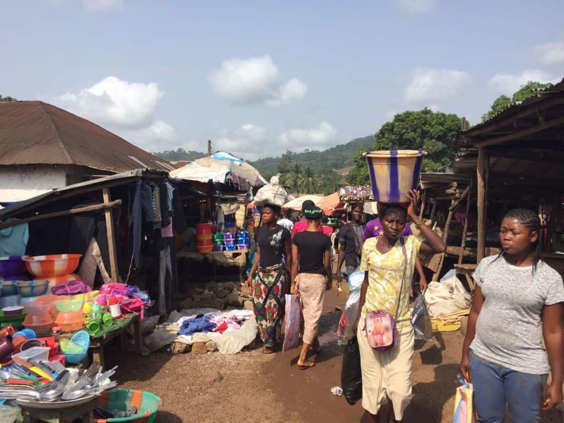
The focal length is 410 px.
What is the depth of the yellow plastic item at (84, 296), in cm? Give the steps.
Opposite edges: (72, 298), (99, 291)
Real span ≈ 32.8 cm
Span in pixels = √((99 - 72)² + (298 - 291)²) = 28 px
Distance from the camera = focal length × real span / span in pixels = 410 × 32.8 / 28 = 480.3 cm
